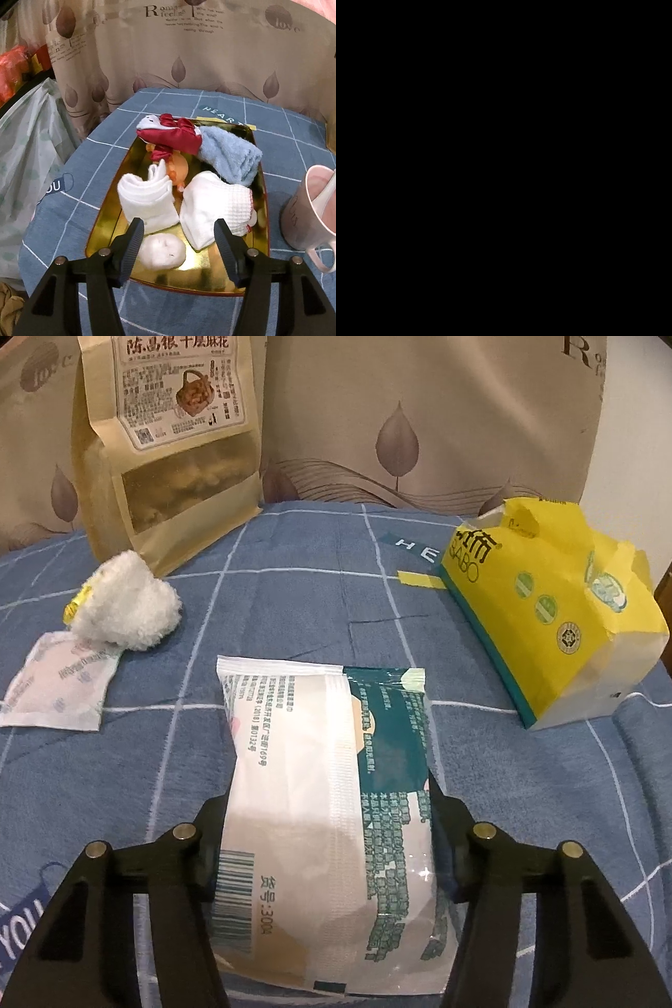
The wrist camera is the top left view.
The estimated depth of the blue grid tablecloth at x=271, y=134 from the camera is 28.5 centimetres.
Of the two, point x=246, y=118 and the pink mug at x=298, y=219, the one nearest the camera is the pink mug at x=298, y=219.
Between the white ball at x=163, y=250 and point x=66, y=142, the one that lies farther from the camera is point x=66, y=142.
